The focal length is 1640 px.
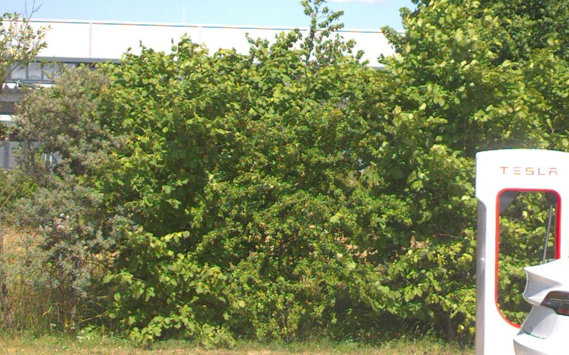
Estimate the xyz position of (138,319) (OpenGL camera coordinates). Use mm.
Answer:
(-1342, -1308, -15130)

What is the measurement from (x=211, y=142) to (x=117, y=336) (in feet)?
6.74

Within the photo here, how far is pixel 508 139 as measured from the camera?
1472 centimetres

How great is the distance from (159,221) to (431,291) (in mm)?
2555

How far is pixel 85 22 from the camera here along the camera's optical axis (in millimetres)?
75548

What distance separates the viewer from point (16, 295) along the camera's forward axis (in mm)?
15462

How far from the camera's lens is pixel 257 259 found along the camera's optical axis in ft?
50.8

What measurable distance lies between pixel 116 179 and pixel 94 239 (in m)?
1.11

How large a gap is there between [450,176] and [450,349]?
1.59m

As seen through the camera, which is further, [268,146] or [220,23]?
[220,23]

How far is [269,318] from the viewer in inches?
586

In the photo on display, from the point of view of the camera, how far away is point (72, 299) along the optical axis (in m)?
17.0

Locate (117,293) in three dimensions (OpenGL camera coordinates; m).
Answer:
(-1.57, -1.09, -15.53)

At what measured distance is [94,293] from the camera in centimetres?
1470

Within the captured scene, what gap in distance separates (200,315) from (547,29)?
5167 mm

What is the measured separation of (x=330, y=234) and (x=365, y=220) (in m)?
0.37

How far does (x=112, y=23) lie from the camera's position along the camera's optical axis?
75.7 metres

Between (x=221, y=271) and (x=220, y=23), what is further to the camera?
(x=220, y=23)

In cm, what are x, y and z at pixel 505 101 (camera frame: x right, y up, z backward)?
(195, 67, -1446)

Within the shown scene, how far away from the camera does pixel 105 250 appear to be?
1532cm
